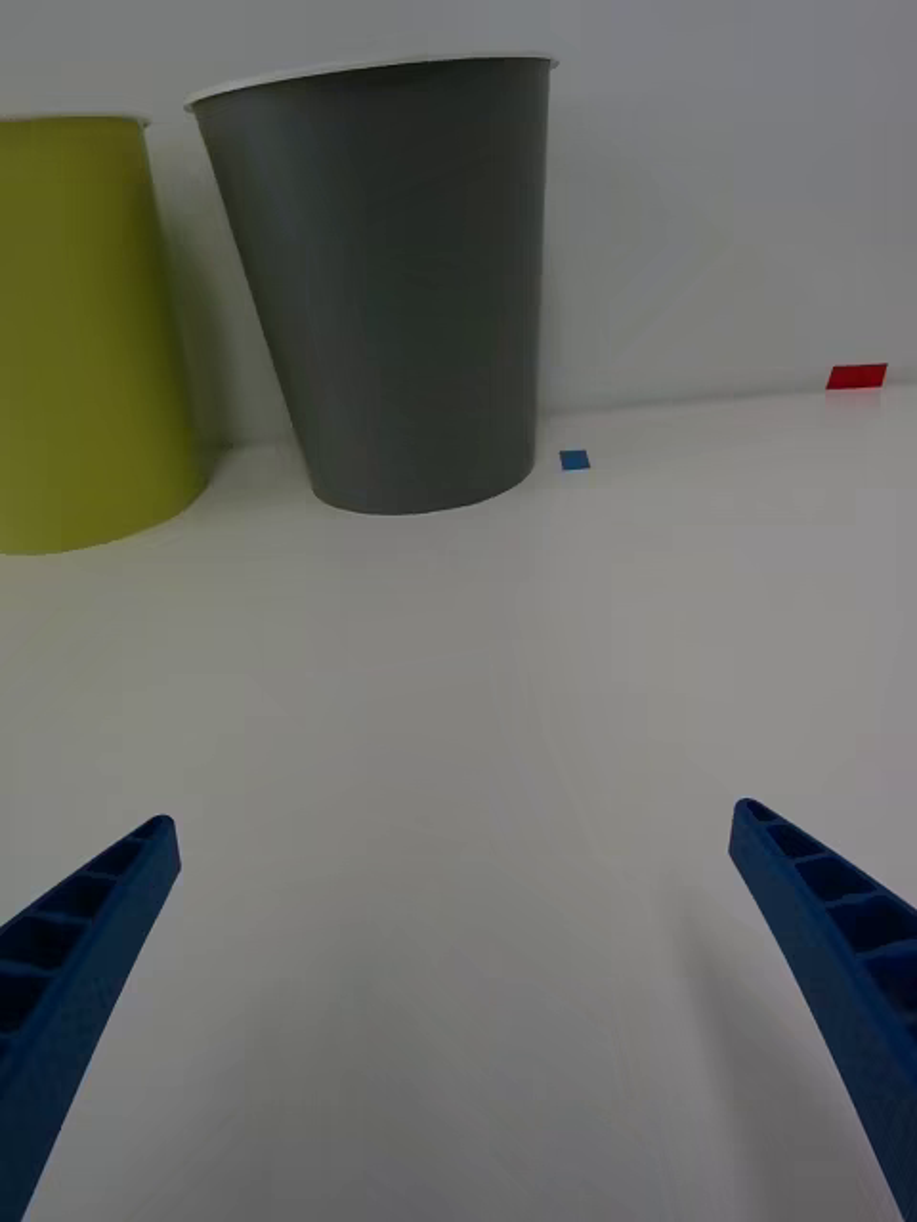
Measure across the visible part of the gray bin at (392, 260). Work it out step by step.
Actual size ≈ 22.5 cm
Edge pixels: (368, 67), (412, 511)
Apparent size = sqrt((412 - 368)^2 + (511 - 67)^2) = 446 px
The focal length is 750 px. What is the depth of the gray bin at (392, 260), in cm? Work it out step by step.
Depth = focal length * actual size / apparent size = 750 * 22.5 / 446 = 37.8 cm
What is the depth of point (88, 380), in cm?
43.0
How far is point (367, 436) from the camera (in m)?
0.441
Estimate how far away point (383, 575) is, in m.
0.401
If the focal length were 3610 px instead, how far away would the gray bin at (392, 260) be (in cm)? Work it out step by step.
Depth = focal length * actual size / apparent size = 3610 * 22.5 / 446 = 182.1 cm
